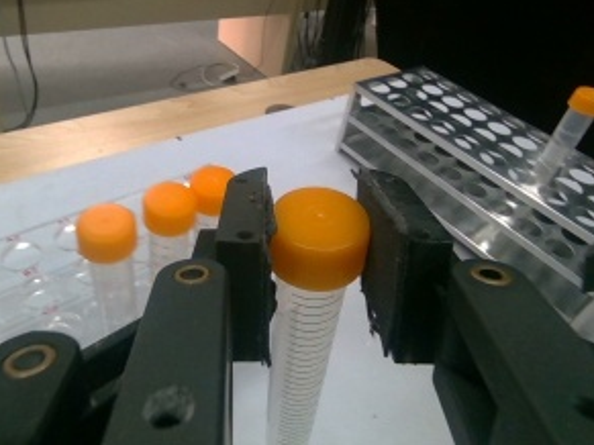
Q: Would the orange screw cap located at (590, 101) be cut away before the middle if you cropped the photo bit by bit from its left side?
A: no
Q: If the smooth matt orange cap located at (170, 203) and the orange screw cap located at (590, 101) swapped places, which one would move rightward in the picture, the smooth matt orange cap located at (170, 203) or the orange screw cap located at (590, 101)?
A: the smooth matt orange cap
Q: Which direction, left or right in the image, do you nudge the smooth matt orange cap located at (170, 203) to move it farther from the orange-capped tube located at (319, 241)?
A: left
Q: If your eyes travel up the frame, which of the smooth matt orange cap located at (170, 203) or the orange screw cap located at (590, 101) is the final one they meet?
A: the orange screw cap
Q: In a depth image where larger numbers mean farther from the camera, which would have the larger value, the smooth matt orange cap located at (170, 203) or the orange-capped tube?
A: the smooth matt orange cap
